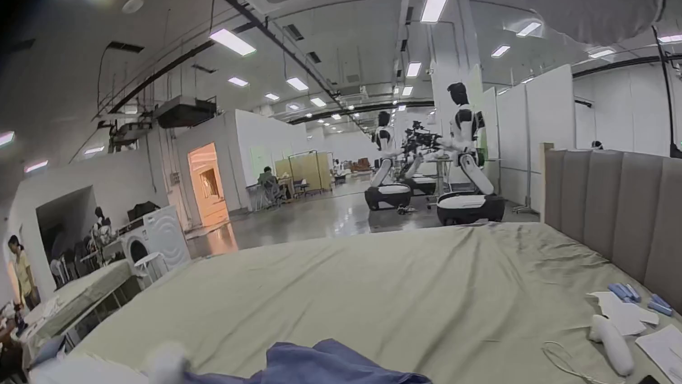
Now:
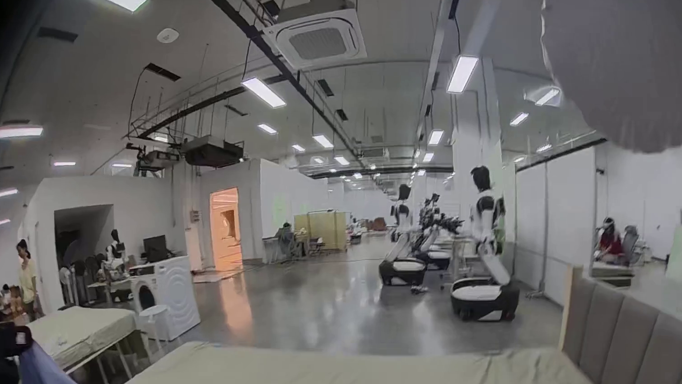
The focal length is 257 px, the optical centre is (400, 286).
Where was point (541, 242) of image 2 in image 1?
[524, 159]
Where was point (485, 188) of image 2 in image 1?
[463, 103]
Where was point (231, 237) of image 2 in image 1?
[215, 195]
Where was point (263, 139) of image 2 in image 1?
[235, 93]
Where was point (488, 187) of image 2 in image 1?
[466, 102]
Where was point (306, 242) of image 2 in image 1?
[290, 184]
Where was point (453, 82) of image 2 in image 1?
[426, 12]
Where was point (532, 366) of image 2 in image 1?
[514, 230]
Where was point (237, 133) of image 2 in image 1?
[208, 89]
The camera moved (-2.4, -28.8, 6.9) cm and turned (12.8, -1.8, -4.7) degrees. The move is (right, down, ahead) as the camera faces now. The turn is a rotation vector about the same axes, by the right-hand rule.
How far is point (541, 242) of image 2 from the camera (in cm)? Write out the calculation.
In image 1: (524, 159)
Lens distortion: too large to triangulate
Estimated depth ≈ 316.6 cm
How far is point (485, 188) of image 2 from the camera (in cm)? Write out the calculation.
In image 1: (463, 103)
Lens distortion: too large to triangulate
Estimated depth ≈ 240.0 cm
